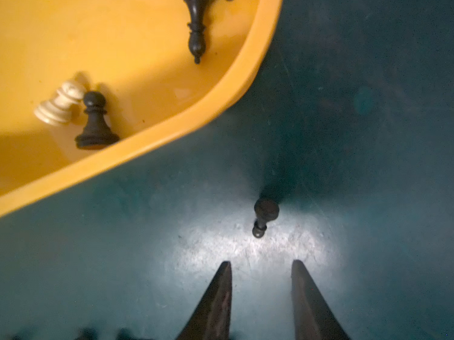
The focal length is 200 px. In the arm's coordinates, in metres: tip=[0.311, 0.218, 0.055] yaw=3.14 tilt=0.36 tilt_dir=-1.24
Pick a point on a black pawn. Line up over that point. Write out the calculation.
Black pawn: at (97, 136)
Spot straight below the gripper: (263, 233)
Offset right in the picture ≈ -0.096 m
Offset up in the picture ≈ 0.060 m
Picture right, in the arm's axes = (cos(yaw), sin(yaw)) = (cos(3.14), sin(3.14)) = (-1.000, 0.002)
Picture up, in the arm's axes = (-sin(yaw), cos(yaw)) = (-0.002, -1.000)
Move = offset right · picture right + offset up · picture up = -0.096 · (-1.000, 0.002) + 0.060 · (-0.002, -1.000) = (0.096, -0.060) m
New position = tip + move = (0.311, 0.218) + (0.096, -0.060) = (0.407, 0.158) m
Length of the move = √(0.096² + (-0.060)²) = 0.113 m
Lined up already (within 0.02 m)? 0.113 ≥ 0.02, so no
